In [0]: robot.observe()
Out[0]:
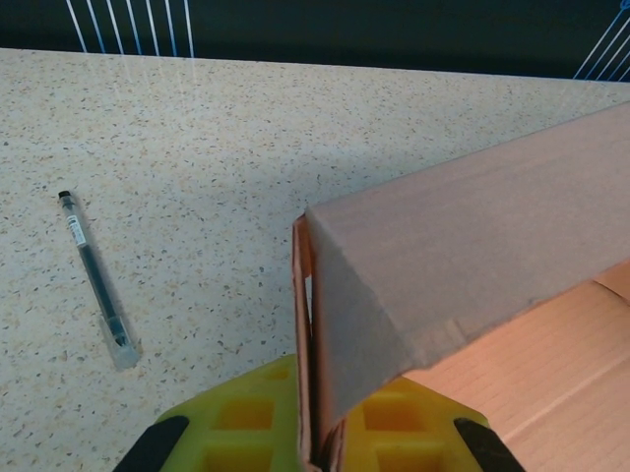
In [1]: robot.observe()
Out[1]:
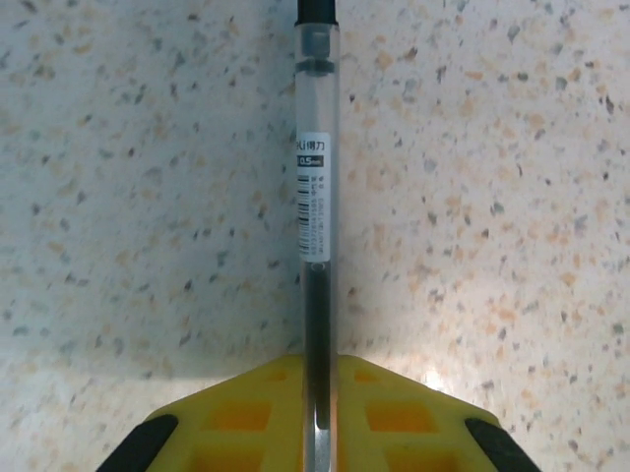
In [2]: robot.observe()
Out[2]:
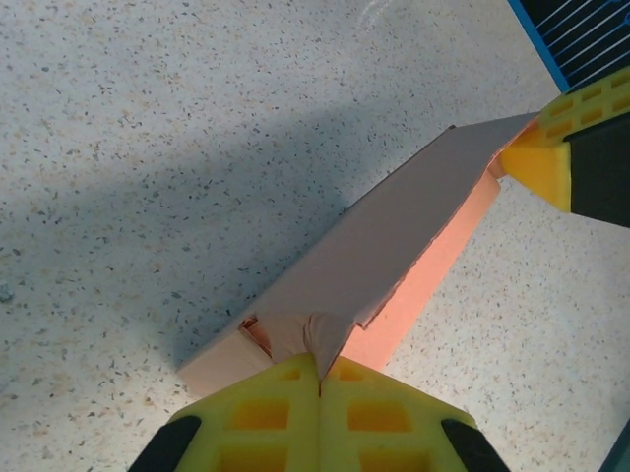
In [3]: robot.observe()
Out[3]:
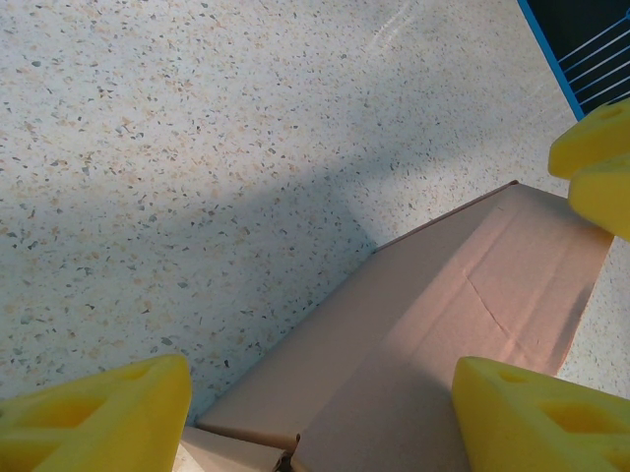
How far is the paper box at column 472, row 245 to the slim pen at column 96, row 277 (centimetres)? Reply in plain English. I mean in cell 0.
They're about 24.1 centimeters apart.
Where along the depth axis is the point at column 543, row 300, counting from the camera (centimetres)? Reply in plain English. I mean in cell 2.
It's 34.9 centimeters away.
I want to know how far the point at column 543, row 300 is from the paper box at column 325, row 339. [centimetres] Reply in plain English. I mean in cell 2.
Best guess: 33.6 centimeters.
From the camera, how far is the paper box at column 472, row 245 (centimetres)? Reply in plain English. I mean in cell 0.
Roughly 6.3 centimeters.
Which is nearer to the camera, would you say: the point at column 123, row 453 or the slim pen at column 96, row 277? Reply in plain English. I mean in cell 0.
It looks like the point at column 123, row 453 is nearer.
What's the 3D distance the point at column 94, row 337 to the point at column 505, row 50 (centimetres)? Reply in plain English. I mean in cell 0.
About 53.4 centimeters, straight-line.
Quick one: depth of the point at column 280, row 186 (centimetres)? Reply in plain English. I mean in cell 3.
Its depth is about 22.7 centimeters.
